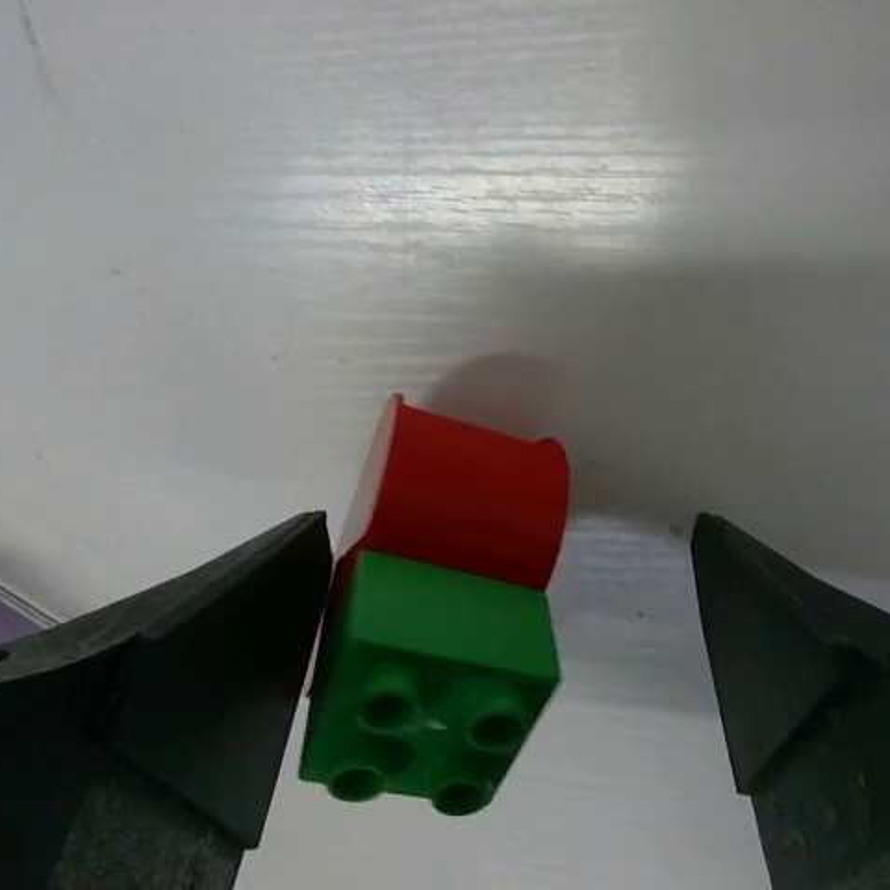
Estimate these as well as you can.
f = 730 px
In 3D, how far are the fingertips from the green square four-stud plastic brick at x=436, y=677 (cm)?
5.2 centimetres.
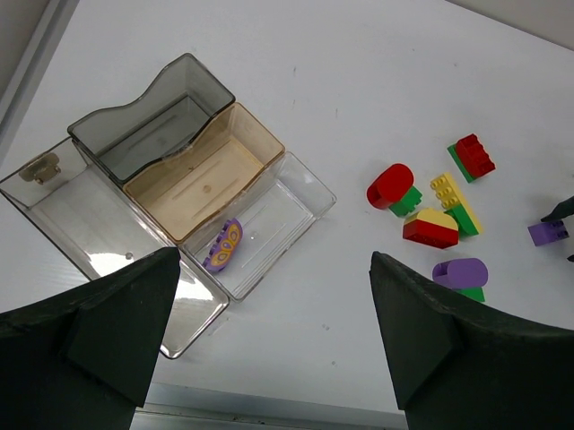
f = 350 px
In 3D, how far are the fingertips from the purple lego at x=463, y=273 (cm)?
38.2 centimetres.
